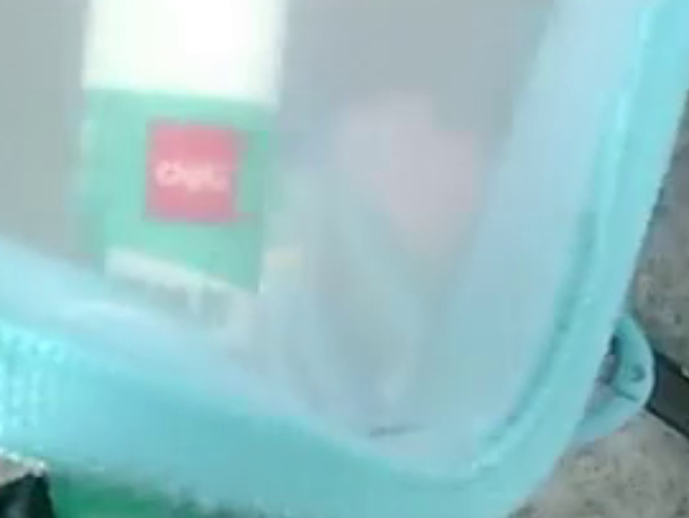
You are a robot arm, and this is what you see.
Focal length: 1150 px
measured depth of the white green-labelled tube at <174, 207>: 11.0 cm
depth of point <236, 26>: 10.9 cm
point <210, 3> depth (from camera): 10.8 cm
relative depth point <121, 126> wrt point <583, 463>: -12.7 cm
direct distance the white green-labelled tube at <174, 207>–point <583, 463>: 14.8 cm
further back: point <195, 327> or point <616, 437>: point <616, 437>
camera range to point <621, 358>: 22.8 cm
